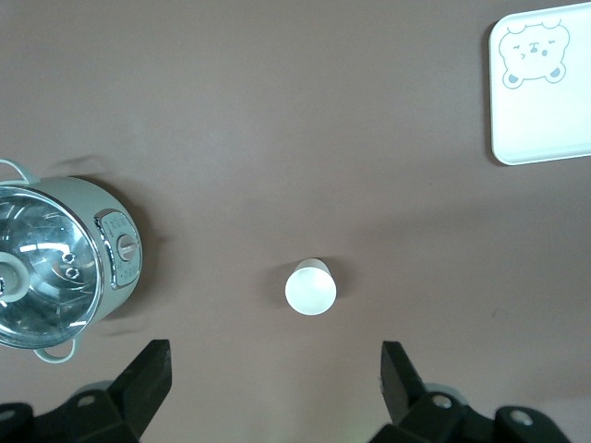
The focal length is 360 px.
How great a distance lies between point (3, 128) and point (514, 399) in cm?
102.1

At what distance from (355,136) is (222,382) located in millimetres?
512

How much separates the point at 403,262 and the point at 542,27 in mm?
414

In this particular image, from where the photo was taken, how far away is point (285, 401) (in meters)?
0.678

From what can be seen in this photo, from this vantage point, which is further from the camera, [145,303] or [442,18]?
[145,303]

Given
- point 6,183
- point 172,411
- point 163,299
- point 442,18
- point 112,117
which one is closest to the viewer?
point 6,183

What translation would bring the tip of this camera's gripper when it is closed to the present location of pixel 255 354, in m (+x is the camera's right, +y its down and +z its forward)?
(-0.070, 0.178, 0.498)

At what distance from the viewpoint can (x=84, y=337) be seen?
2.196 ft

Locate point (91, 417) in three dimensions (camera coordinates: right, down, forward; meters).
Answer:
(-0.058, 0.054, 0.100)

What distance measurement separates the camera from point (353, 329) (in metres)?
0.643

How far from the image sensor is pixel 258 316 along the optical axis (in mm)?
647

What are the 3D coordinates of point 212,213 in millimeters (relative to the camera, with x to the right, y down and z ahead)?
(-146, -20, 613)

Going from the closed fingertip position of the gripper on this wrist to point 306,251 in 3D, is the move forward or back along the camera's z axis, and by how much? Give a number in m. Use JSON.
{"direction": "forward", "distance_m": 0.455}

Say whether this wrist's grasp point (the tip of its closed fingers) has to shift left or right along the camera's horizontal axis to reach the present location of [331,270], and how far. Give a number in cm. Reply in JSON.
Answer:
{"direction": "right", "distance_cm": 6.7}

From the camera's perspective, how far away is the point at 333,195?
0.598 meters

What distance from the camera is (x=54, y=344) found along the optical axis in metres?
0.518

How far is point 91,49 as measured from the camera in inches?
22.41

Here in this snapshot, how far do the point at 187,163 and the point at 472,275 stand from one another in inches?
20.48

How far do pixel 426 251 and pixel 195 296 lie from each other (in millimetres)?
414

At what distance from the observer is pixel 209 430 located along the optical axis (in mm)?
699

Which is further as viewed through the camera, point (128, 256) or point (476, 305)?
point (476, 305)

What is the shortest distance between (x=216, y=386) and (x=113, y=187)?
1.347 ft

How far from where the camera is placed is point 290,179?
1.956 ft

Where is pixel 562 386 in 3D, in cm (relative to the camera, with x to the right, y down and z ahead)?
(48.0, 29.2, 64.5)

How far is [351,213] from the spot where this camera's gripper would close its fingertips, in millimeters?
457

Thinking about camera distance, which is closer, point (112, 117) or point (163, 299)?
point (112, 117)

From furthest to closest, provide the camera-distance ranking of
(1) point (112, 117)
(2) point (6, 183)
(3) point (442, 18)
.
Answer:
(1) point (112, 117)
(3) point (442, 18)
(2) point (6, 183)
